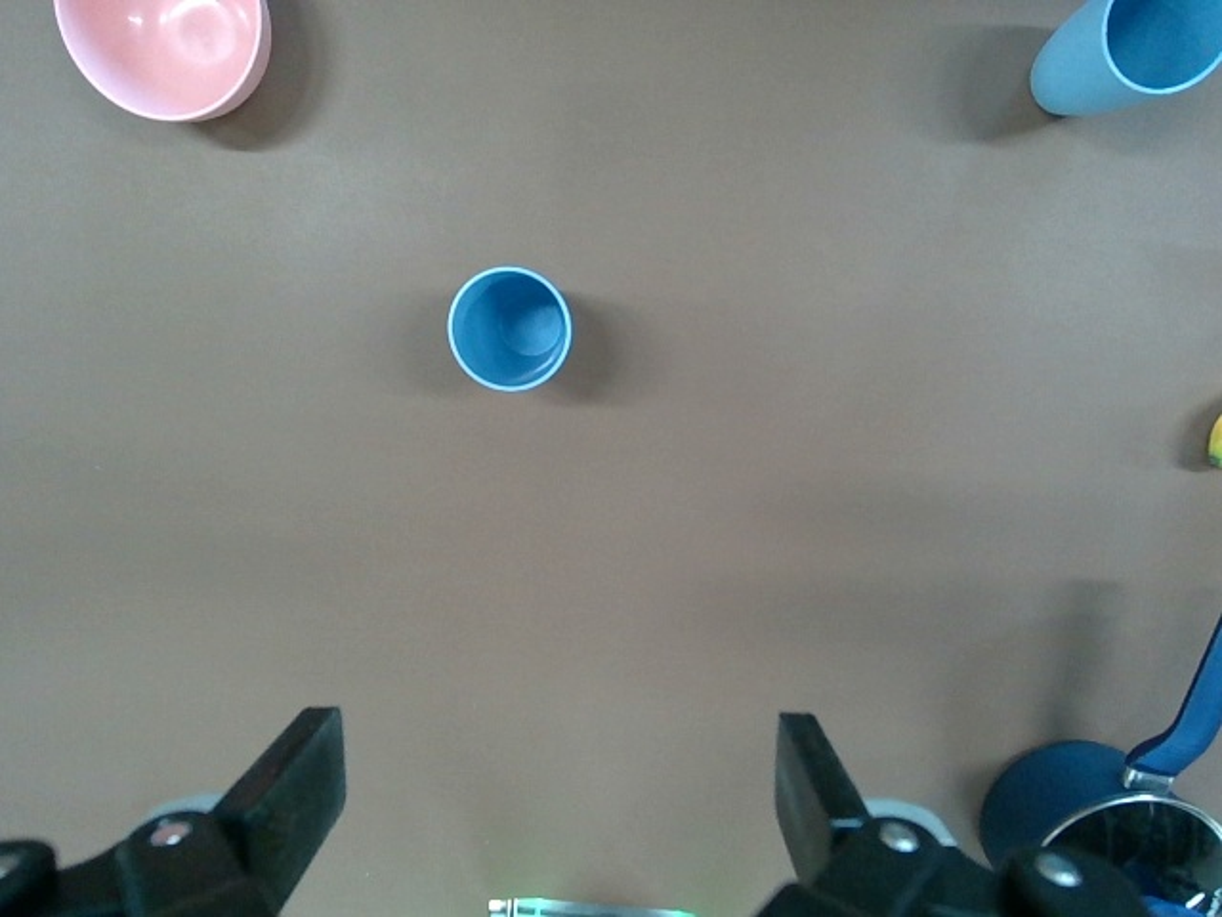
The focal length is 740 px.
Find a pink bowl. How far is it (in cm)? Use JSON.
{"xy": [167, 58], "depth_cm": 52.2}
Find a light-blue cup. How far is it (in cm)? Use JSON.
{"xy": [510, 323], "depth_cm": 57.1}
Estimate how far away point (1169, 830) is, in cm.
58.2
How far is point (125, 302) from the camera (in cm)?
57.5
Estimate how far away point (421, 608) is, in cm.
62.7
